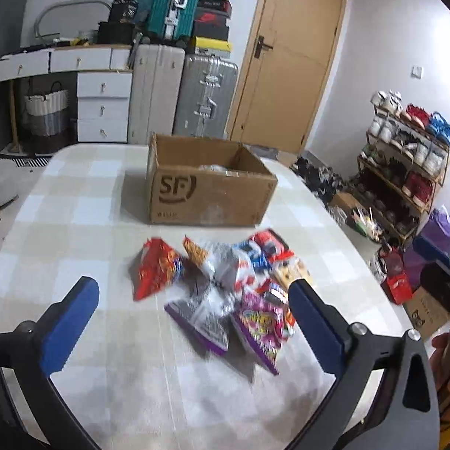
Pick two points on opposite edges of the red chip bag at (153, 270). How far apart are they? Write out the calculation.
Actual span ≈ 6.3 cm
Opposite edges: (137, 266), (180, 278)
Span in the image = √((180 − 137)² + (278 − 266)²) = 45 px
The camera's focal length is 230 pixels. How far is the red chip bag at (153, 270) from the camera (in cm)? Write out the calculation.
Distance from the camera = focal length × actual span ÷ span in the image = 230 × 6.3 ÷ 45 = 32.2 cm
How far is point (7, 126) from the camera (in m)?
1.265
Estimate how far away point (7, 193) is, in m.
0.942
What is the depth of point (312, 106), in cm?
211.2
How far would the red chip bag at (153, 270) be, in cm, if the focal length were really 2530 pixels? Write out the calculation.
Distance from the camera = focal length × actual span ÷ span in the image = 2530 × 6.3 ÷ 45 = 354.2 cm
